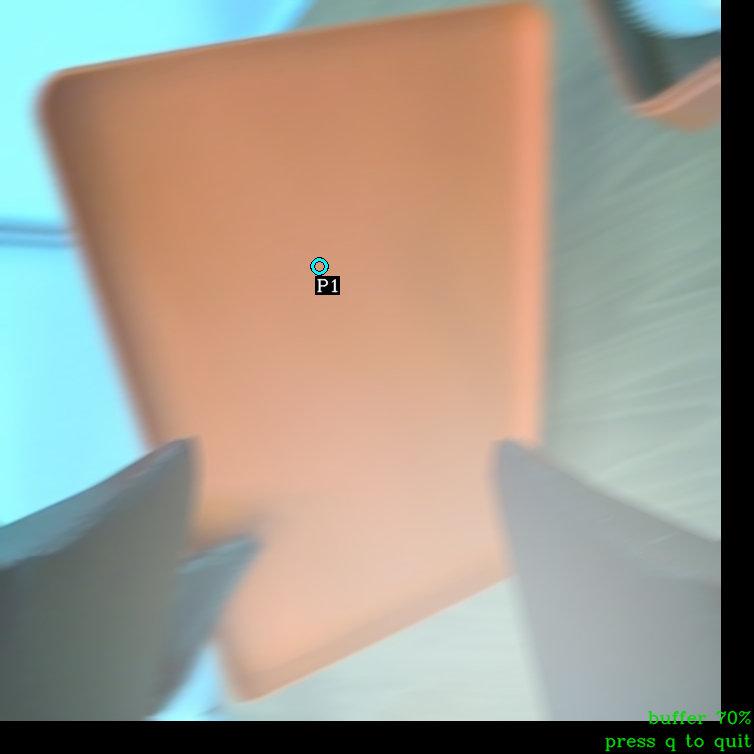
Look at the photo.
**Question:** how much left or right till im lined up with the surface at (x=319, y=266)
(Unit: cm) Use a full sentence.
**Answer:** Seen from the wrist camera, the surface at (x=319, y=266) is offset from the fingertips by 1.0 cm left.

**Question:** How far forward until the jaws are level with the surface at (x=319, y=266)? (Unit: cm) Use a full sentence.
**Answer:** The remaining forward travel before the fingers are even with the surface at (x=319, y=266) is 13.2 cm.

